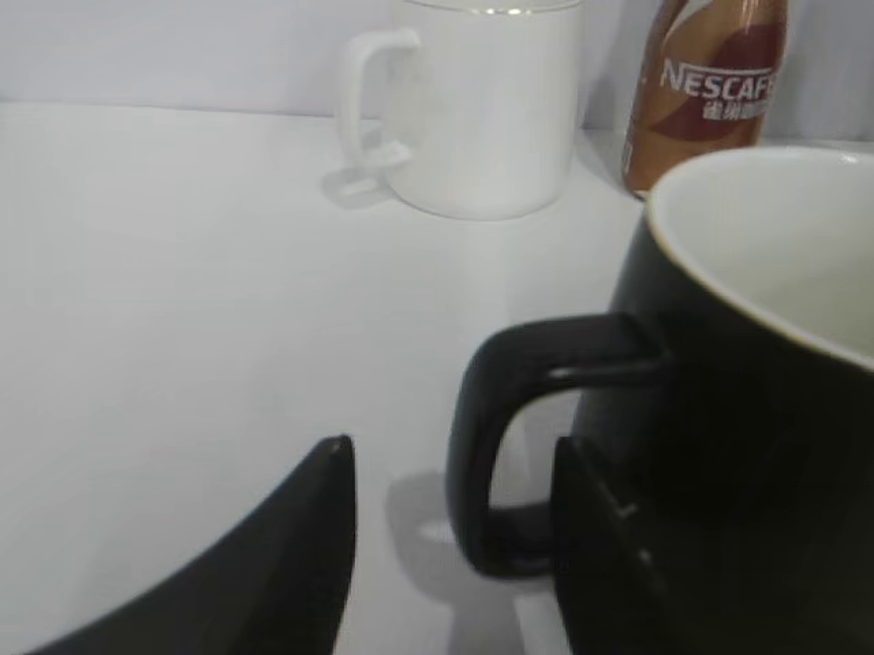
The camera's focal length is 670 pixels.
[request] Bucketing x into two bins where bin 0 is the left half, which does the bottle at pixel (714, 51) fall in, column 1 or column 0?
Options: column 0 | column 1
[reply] column 1
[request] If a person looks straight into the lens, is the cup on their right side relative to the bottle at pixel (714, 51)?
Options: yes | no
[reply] yes
